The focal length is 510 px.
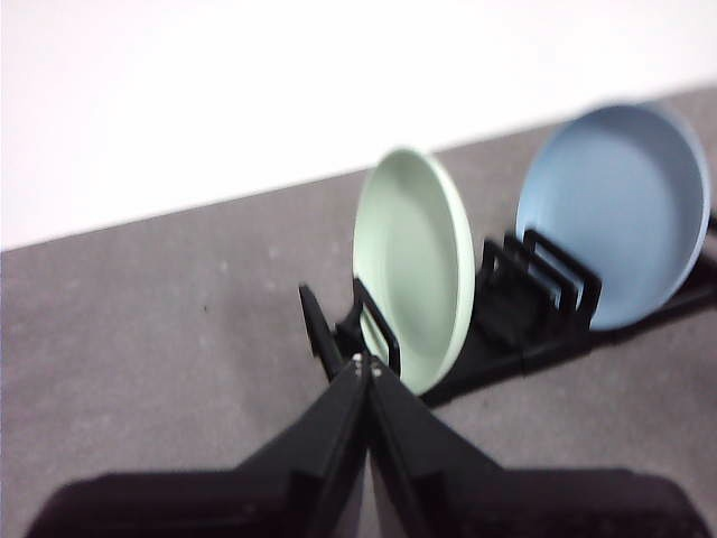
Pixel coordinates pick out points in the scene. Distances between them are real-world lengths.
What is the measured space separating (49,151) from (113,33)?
18.3 cm

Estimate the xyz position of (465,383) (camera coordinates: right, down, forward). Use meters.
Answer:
(0.083, 0.096, 0.429)

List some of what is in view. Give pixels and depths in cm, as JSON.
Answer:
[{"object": "blue plate", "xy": [616, 206], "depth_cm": 47.2}, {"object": "green plate", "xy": [413, 270], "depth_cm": 44.0}]

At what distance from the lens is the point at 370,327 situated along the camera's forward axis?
485 mm

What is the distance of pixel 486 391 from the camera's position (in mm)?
439

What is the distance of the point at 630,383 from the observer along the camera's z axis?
0.430 meters

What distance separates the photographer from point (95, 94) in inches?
26.41

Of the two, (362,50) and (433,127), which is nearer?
(362,50)

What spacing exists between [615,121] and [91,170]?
0.664 metres

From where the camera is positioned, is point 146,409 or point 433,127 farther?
point 433,127

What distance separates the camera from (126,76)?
26.41 inches

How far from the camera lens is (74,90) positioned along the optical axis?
65.9cm

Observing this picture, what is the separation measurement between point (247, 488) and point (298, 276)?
558 millimetres

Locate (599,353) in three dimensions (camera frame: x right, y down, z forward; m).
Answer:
(0.210, 0.076, 0.460)

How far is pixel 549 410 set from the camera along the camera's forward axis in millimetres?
417

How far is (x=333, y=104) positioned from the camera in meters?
0.781

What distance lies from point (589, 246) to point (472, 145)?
41.6 centimetres

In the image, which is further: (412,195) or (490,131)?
(490,131)
